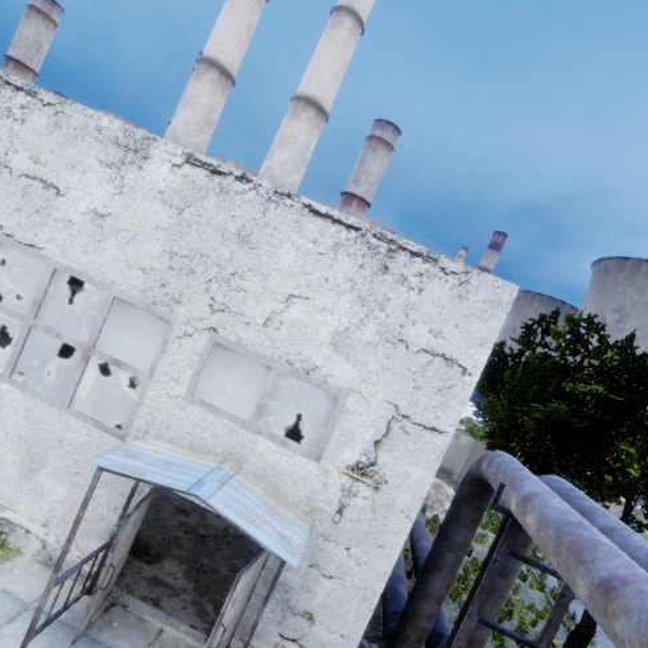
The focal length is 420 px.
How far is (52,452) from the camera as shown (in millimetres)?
7892

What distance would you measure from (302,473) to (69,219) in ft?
20.6

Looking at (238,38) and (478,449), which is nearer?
(478,449)

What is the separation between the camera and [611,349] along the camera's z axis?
1110cm

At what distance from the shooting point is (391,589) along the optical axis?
931cm

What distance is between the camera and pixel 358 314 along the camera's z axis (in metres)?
7.25

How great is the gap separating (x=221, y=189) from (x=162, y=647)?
7.96m

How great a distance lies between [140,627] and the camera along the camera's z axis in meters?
7.33

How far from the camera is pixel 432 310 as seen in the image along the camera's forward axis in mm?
7080

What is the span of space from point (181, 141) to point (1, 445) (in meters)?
24.8

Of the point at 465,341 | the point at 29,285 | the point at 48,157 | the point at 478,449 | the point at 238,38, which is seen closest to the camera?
the point at 465,341

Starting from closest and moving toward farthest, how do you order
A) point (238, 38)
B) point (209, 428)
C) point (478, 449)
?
1. point (209, 428)
2. point (478, 449)
3. point (238, 38)

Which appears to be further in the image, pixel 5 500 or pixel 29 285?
pixel 29 285

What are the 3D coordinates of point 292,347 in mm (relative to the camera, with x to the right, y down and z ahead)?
(-533, 428, 7374)

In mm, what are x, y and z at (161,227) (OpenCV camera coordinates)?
(-2901, -1717, 7791)

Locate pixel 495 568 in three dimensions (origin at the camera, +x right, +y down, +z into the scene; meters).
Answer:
(2.37, 3.36, 5.60)

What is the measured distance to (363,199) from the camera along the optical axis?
74.8 meters

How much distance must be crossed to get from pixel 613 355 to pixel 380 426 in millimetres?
7889

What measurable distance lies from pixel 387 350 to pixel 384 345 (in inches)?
4.0

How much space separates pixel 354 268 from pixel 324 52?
2580 cm

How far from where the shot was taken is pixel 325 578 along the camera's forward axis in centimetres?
712

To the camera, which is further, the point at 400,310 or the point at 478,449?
the point at 478,449

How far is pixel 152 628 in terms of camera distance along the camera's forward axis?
24.3 feet
